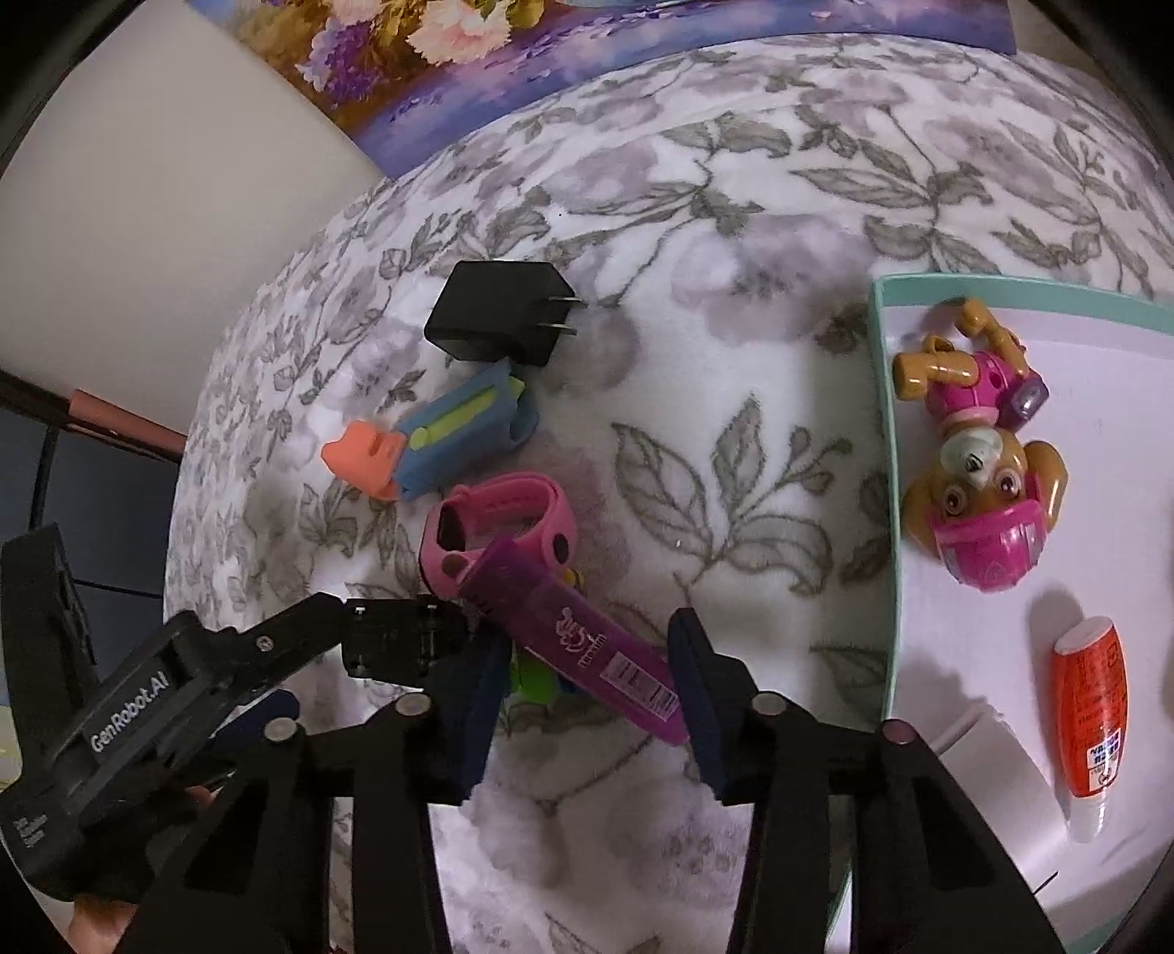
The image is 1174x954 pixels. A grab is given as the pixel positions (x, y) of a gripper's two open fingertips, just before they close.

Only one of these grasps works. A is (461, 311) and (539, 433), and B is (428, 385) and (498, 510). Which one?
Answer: A

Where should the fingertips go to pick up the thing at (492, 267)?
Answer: [[442, 382], [550, 261]]

